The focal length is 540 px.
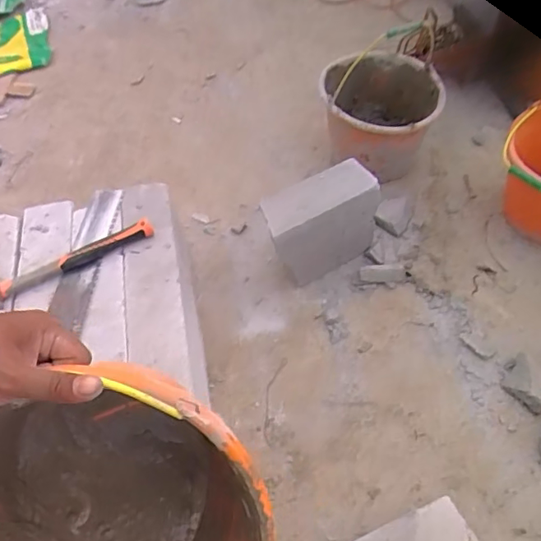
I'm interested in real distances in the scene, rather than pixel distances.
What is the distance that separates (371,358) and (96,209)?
2.110 ft

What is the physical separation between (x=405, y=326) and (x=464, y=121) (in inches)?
25.08

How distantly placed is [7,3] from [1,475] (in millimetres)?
2232

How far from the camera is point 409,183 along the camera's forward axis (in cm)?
137.9

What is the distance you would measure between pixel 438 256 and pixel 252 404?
0.55m

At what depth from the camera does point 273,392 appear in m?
1.07

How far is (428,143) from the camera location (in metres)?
1.40

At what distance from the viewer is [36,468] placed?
603 millimetres

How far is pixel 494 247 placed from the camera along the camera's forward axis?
123.6cm

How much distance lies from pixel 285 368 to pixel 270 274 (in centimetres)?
25.0

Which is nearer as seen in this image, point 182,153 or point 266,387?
point 266,387

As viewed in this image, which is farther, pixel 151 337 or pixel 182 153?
pixel 182 153

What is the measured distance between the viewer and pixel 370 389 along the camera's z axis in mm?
1060

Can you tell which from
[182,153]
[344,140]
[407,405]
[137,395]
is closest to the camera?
[137,395]

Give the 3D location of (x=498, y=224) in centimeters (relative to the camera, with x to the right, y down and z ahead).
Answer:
(54.0, -11.0, 127.6)

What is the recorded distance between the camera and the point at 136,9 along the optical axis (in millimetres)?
2111

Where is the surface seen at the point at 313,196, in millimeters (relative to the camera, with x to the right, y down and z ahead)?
(87, -148, 1088)

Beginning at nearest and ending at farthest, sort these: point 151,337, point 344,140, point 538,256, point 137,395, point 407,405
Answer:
point 137,395
point 151,337
point 407,405
point 538,256
point 344,140

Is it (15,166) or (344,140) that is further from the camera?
(15,166)

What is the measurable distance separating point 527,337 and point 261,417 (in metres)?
0.55

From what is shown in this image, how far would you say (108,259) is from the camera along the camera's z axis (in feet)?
3.38

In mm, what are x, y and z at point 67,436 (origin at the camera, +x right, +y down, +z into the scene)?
(-234, 191, 620)

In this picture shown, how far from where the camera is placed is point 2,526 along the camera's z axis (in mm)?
538
